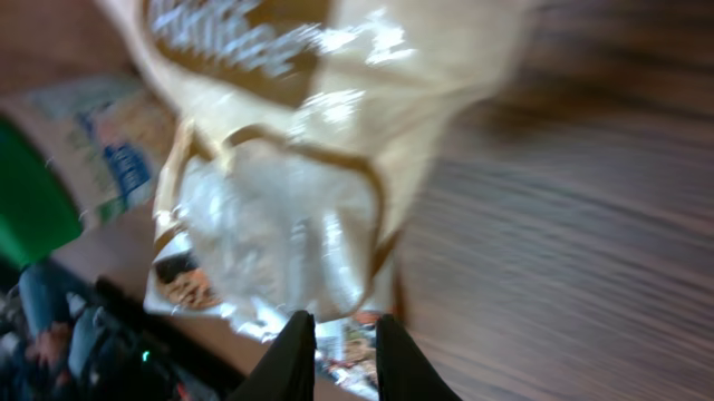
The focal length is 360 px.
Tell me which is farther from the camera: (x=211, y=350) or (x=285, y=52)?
(x=211, y=350)

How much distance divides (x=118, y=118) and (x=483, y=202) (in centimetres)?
16.4

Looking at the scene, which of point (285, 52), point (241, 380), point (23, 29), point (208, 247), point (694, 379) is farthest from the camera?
point (241, 380)

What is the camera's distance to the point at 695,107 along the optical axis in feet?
0.263

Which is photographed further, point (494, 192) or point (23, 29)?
point (23, 29)

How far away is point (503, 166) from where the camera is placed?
0.361 feet

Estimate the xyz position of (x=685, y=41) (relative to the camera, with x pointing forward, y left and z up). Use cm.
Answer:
(7.6, -7.0, 3.3)

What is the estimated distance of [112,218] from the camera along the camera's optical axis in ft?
0.582

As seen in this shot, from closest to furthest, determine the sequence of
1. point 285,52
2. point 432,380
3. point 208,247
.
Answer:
1. point 432,380
2. point 285,52
3. point 208,247

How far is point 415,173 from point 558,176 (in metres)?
0.043

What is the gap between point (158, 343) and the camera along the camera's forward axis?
39.1cm

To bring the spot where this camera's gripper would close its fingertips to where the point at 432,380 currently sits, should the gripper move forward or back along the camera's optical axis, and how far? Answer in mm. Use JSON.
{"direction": "back", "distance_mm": 35}

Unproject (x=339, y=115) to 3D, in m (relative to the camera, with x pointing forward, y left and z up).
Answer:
(0.099, 0.004, 0.023)

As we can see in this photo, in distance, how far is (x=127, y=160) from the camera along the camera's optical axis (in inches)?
6.66

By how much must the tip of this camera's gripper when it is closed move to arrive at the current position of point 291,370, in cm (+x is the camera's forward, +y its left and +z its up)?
(-3.1, 1.1, 0.5)

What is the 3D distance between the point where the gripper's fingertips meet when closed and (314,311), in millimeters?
64

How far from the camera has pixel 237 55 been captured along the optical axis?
0.098m

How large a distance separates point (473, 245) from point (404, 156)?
44 mm

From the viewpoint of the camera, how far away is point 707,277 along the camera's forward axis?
96 mm

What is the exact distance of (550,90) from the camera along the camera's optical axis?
0.093 meters

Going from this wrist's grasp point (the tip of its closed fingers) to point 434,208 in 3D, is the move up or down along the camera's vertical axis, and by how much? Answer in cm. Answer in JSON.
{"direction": "up", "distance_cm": 3.1}

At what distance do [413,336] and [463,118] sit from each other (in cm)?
11.6

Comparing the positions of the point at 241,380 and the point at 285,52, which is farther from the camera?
the point at 241,380

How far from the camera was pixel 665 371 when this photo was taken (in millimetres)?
117

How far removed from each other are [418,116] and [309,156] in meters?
0.034

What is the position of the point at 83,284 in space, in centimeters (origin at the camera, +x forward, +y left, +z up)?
(53.2, 40.2, -12.7)

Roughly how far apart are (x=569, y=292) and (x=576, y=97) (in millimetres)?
66
